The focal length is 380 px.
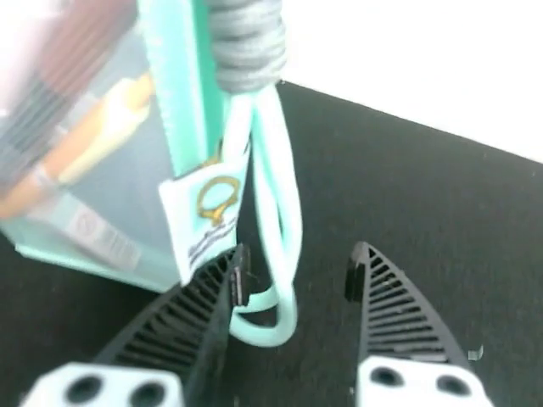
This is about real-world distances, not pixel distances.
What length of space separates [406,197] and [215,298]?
0.230 meters

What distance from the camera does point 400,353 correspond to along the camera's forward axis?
85 mm

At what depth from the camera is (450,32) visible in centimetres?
30.5

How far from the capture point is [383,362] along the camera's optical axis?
7.9cm

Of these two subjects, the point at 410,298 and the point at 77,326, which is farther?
the point at 77,326

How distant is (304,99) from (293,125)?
49 mm

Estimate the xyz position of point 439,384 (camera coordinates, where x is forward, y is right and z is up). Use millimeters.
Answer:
(75, 31, -35)

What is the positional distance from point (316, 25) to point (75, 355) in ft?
1.008

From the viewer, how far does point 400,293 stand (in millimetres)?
105

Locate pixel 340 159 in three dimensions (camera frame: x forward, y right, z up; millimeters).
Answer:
(325, 51, 37)

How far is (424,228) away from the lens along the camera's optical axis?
0.284 m

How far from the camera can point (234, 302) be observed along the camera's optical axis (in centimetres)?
12.4

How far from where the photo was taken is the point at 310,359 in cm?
20.4

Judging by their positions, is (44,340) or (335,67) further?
(335,67)

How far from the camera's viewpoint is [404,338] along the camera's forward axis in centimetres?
8.9

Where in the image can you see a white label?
[201, 217]

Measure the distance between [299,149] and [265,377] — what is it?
7.54 inches

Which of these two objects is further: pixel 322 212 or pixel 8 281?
pixel 322 212

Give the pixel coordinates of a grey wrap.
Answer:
(247, 43)

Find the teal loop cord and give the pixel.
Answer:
(273, 212)
